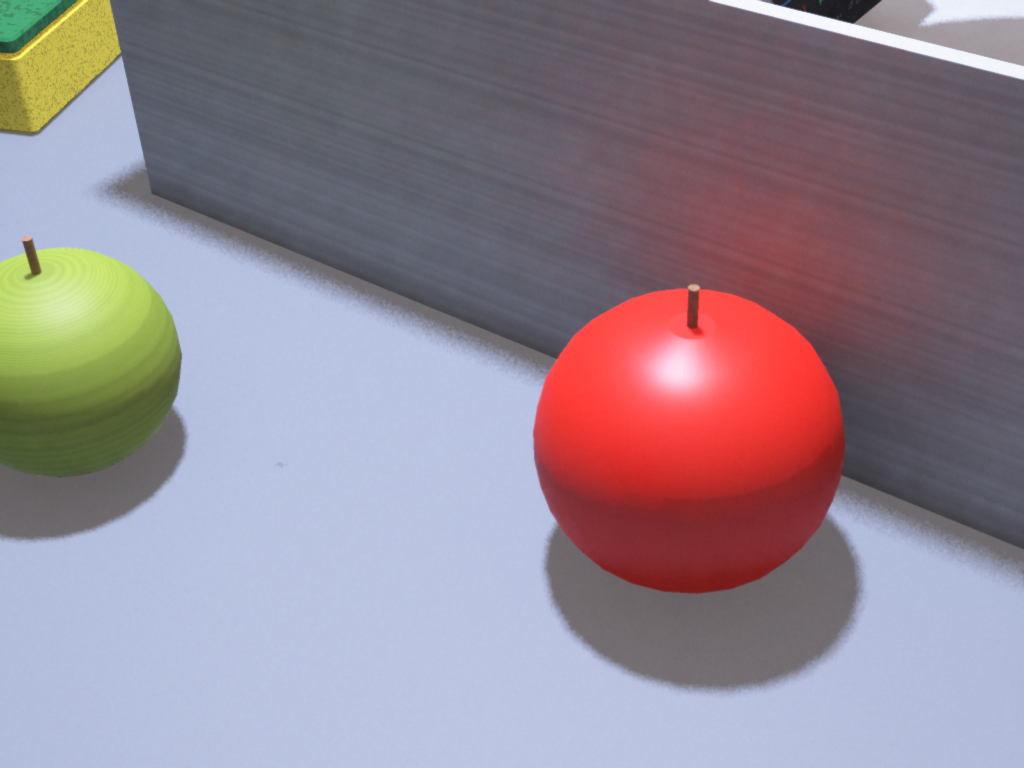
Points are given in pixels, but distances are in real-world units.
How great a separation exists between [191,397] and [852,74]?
0.673 feet

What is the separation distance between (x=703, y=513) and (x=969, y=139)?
9.6 cm

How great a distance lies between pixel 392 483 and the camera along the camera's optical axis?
0.39 meters

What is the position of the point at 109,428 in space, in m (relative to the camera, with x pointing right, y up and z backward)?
(-0.100, -0.011, -0.375)

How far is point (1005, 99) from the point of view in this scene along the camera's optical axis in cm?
30.6

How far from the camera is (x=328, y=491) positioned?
0.39 metres

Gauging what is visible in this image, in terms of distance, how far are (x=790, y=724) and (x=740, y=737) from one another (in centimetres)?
1.2

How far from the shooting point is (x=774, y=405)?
12.62 inches

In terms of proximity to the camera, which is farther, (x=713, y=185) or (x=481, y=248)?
(x=481, y=248)

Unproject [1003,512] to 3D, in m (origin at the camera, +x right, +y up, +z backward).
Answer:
(0.119, -0.031, -0.363)

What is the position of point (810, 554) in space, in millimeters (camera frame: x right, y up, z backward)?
(73, -42, -367)

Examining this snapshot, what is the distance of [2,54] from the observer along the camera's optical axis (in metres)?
0.53

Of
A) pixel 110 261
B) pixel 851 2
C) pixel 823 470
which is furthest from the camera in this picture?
pixel 851 2

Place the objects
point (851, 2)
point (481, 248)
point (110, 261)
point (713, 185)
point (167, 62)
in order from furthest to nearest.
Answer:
1. point (851, 2)
2. point (167, 62)
3. point (481, 248)
4. point (110, 261)
5. point (713, 185)

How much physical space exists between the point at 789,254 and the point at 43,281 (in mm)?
183

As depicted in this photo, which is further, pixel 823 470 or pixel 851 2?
pixel 851 2

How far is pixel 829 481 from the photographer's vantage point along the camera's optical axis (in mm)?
332

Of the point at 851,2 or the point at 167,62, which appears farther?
the point at 851,2

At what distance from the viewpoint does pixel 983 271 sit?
33.1 cm

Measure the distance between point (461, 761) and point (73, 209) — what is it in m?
0.27

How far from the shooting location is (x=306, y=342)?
0.44m

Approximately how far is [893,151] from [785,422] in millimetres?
65

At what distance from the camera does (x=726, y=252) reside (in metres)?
0.37
